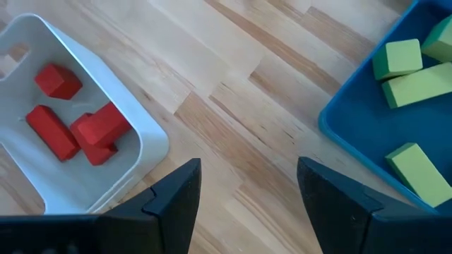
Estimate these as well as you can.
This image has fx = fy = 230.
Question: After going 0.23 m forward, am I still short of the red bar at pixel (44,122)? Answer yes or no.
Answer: No.

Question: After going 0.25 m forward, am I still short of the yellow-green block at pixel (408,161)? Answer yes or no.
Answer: No.

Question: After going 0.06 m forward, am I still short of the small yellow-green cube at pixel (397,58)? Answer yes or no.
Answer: Yes.

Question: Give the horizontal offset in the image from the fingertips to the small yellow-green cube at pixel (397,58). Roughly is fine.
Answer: Roughly 6 in to the right for the small yellow-green cube at pixel (397,58).

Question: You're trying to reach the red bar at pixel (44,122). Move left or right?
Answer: That's left.

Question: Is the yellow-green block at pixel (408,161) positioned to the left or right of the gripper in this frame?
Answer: It's right for the yellow-green block at pixel (408,161).

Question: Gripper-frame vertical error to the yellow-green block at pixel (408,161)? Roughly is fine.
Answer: In the tool frame, the vertical correction needed to align with the yellow-green block at pixel (408,161) is 2 in down.

